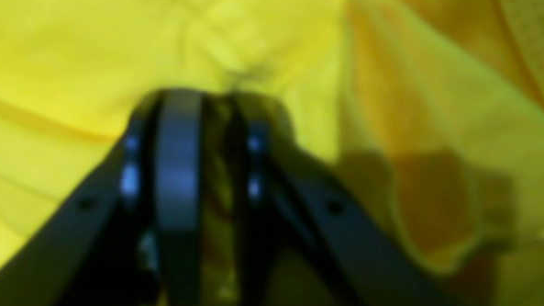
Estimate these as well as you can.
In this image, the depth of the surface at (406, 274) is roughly seventy-one millimetres.
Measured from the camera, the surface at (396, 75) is one hundred six millimetres away.
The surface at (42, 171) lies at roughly one hundred seven millimetres from the camera.
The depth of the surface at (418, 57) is one hundred five millimetres.
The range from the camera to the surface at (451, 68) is one hundred six millimetres.
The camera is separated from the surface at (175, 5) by one hundred six millimetres.
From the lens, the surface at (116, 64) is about one hundred nine millimetres away.
